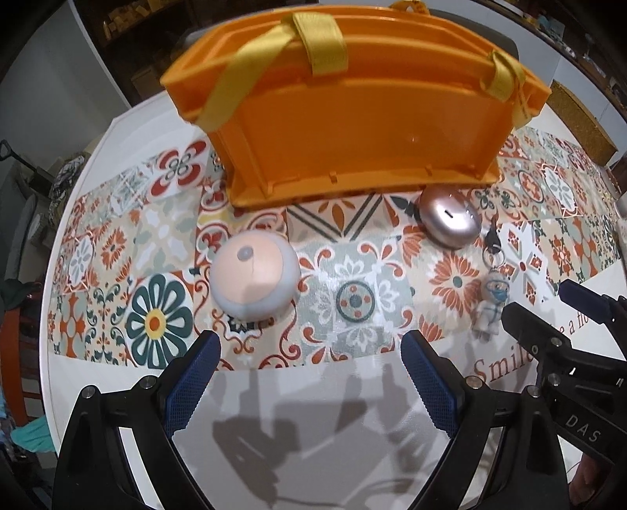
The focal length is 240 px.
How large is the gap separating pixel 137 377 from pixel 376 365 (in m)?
0.22

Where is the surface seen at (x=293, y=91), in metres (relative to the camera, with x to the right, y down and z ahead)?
(-0.010, -0.100, 0.111)

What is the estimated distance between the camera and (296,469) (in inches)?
5.52

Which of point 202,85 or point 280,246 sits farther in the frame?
point 280,246

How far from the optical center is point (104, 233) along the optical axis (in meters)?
0.24

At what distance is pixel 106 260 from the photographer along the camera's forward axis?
225 mm

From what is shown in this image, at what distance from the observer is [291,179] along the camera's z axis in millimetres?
206

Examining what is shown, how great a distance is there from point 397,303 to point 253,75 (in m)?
0.18

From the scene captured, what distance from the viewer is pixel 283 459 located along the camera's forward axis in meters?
0.14

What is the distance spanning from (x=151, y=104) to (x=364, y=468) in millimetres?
717

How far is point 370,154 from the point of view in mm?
185

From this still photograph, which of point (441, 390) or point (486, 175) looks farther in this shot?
point (486, 175)

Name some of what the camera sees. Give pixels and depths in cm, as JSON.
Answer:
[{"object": "round peach-and-white gadget", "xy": [254, 279], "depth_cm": 16.3}, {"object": "pink metallic egg-shaped case", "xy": [450, 222], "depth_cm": 17.0}]

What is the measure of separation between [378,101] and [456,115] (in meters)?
0.07

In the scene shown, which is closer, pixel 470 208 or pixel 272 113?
pixel 272 113

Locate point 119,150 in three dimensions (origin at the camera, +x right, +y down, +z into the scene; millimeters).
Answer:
(-375, -228, 319)

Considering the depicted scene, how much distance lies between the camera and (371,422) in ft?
0.49

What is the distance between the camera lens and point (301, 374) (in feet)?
0.55
